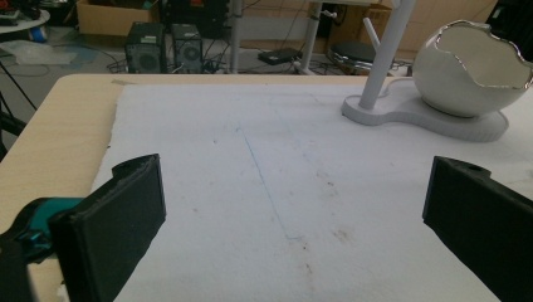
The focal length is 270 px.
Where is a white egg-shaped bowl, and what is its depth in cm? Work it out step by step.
Pixel: (459, 91)
Edges: (433, 36), (503, 106)
Size in pixels = √((503 − 433)² + (106 − 36)²) = 99 px
Physical size ≈ 12.3 cm
Distance = focal length × physical size ÷ size in pixels = 270 × 12.3 ÷ 99 = 33.5 cm
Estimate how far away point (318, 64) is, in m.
2.402
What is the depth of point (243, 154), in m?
0.269
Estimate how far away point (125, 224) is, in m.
0.066
